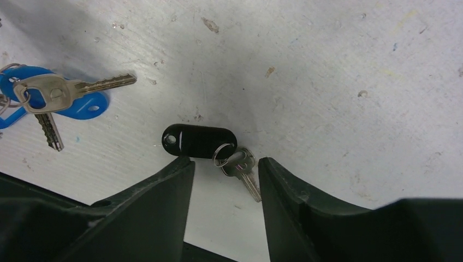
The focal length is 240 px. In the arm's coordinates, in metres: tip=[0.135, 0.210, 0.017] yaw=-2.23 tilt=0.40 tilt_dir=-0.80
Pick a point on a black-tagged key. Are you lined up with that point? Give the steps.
Black-tagged key: at (193, 141)
Spot straight below the gripper: (224, 151)
Gap right in the image ≈ -0.020 m
Gap up in the image ≈ 0.007 m
Image right, in the arm's axes = (cos(yaw), sin(yaw)) = (cos(-2.23), sin(-2.23)) = (-0.612, -0.790)
Image up, in the arm's axes = (-sin(yaw), cos(yaw)) = (0.790, -0.612)
Move = gap right × image right + gap up × image up = -0.020 × (-0.612, -0.790) + 0.007 × (0.790, -0.612) = (0.018, 0.012) m
Target = tip + move = (0.135, 0.210) + (0.018, 0.012) = (0.153, 0.222) m
Length of the move = √(0.018² + 0.012²) = 0.022 m
Lined up (within 0.02 m)? 0.022 ≥ 0.02, so no
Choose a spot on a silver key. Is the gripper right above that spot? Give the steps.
Silver key: at (60, 90)
Spot straight below the gripper: (224, 151)
Gap right in the image ≈ -0.081 m
Gap up in the image ≈ 0.050 m
Image right, in the arm's axes = (cos(yaw), sin(yaw)) = (cos(-2.23), sin(-2.23)) = (-0.612, -0.790)
Image up, in the arm's axes = (-sin(yaw), cos(yaw)) = (0.790, -0.612)
Move = gap right × image right + gap up × image up = -0.081 × (-0.612, -0.790) + 0.050 × (0.790, -0.612) = (0.089, 0.033) m
Target = tip + move = (0.135, 0.210) + (0.089, 0.033) = (0.224, 0.243) m
Length of the move = √(0.089² + 0.033²) = 0.095 m
Lined up (within 0.02 m)? 0.095 ≥ 0.02, so no
